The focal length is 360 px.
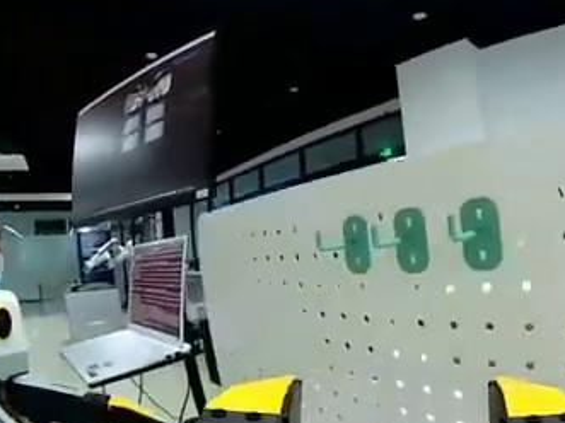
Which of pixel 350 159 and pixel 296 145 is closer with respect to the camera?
pixel 350 159

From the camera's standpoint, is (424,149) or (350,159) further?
(350,159)

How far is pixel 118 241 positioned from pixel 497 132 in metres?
4.54

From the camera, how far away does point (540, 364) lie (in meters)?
0.16

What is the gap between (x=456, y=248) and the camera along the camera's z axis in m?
0.20

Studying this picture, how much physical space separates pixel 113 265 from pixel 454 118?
4206 millimetres

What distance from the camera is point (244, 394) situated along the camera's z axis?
3.70 inches

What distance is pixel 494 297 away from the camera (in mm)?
183

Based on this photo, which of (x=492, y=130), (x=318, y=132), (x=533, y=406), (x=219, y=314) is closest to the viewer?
(x=533, y=406)

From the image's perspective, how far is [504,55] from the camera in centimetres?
230.5

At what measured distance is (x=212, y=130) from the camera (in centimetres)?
67.6

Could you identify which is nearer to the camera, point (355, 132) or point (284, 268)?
point (284, 268)

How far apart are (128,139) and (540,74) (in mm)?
2723

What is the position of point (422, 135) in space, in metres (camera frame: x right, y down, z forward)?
(1.108, -0.623, 2.707)

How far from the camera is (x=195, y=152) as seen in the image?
2.235 feet

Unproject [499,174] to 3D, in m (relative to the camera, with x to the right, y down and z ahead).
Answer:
(0.123, -0.022, 0.180)

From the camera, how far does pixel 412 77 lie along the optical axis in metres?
2.80

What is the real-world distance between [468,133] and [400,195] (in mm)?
2557

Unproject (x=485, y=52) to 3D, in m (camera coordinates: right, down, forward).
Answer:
(1.604, -1.368, 2.444)

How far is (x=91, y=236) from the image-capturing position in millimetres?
4713

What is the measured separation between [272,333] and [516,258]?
273 millimetres

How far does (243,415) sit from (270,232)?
0.29 meters

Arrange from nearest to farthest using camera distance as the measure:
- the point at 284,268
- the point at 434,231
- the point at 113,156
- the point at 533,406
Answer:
1. the point at 533,406
2. the point at 434,231
3. the point at 284,268
4. the point at 113,156
